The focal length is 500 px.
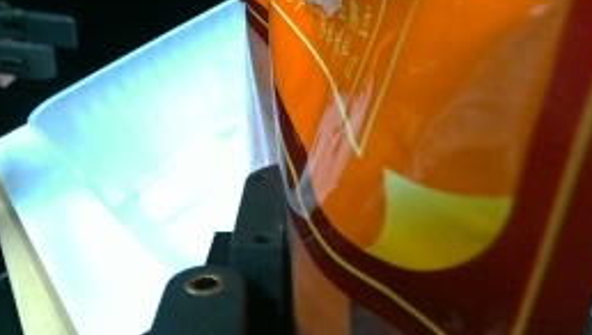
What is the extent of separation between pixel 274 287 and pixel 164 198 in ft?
0.988

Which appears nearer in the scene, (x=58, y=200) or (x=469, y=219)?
(x=469, y=219)

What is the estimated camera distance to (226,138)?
1.357ft

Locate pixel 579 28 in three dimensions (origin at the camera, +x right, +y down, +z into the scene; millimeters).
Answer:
(23, -11, 41)

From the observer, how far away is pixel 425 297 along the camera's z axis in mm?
61

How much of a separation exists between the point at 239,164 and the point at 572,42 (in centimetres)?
34.5

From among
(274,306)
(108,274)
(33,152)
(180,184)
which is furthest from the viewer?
(33,152)

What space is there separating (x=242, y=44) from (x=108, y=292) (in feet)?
0.717

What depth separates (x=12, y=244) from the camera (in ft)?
1.242

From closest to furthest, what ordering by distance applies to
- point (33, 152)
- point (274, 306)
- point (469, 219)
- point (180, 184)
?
point (469, 219)
point (274, 306)
point (180, 184)
point (33, 152)

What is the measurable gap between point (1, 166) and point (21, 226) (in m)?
0.134

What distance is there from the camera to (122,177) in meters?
0.391

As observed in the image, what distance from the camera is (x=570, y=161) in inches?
1.73

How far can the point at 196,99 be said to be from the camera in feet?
1.324

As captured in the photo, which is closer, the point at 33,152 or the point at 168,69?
the point at 168,69

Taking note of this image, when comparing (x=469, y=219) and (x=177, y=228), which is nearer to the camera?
(x=469, y=219)

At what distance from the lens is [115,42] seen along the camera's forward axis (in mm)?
1224

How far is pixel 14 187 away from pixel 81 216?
114 mm

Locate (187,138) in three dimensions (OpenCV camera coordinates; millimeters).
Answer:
(-90, -23, 413)

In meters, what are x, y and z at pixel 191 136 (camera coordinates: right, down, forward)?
(-0.086, -0.025, 0.414)

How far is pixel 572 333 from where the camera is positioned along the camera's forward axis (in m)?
0.048

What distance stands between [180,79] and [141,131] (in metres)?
0.051

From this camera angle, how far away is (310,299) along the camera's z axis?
0.260 ft
